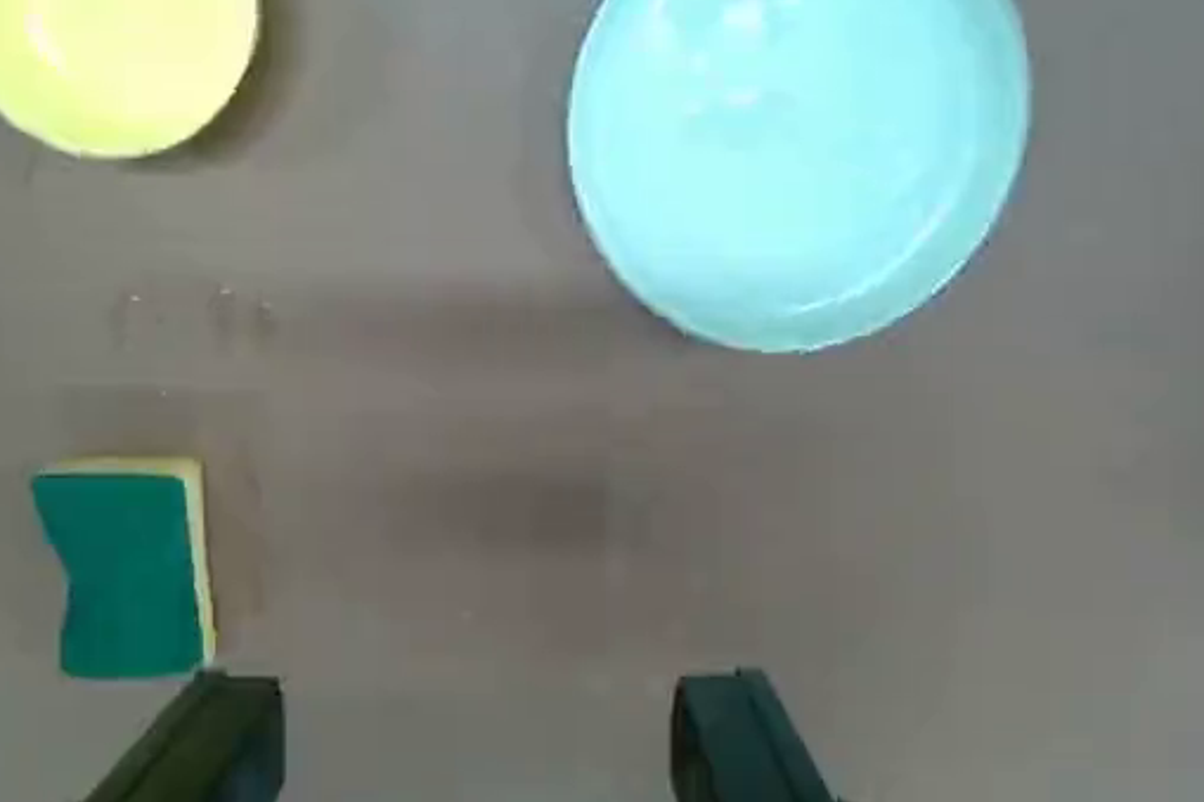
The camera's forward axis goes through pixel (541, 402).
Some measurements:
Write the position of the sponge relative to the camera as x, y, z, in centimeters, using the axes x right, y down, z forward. (-18.7, 5.3, 40.5)
